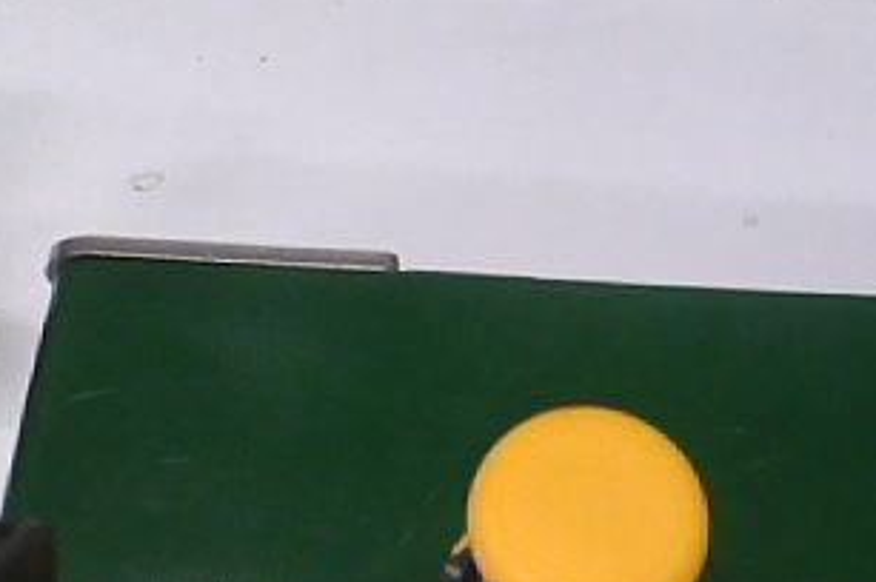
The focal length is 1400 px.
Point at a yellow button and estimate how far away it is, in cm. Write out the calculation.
Location: (583, 500)
Endpoints: (469, 523), (706, 523)
Size in the image = 706 − 469 = 237 px
Physical size ≈ 3.8 cm
Depth = focal length × physical size ÷ size in the image = 1400 × 3.8 ÷ 237 = 22.4 cm
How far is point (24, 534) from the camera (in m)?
0.097
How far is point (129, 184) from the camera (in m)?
0.408
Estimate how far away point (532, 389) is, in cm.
30.9
